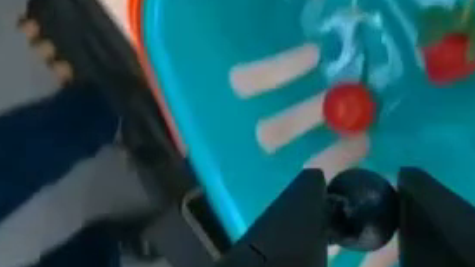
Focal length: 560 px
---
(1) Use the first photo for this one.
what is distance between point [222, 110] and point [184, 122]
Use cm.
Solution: approx 2.7 cm
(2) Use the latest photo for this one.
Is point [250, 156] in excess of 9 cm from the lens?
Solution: Yes.
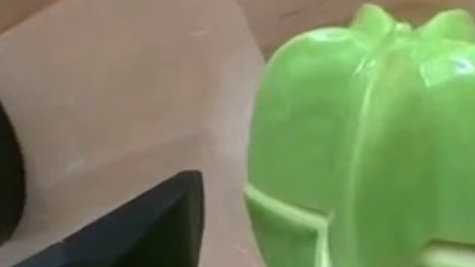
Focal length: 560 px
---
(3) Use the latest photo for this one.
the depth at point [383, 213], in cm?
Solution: 8.1 cm, roughly.
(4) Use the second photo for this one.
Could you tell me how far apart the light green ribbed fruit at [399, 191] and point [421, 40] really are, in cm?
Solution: Just about 2.3 cm.
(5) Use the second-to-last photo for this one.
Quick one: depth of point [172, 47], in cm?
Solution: Roughly 21.6 cm.
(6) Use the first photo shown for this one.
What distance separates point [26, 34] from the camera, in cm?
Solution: It's about 136.2 cm away.
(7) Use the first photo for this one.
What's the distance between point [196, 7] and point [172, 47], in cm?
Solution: Looks like 2.4 cm.
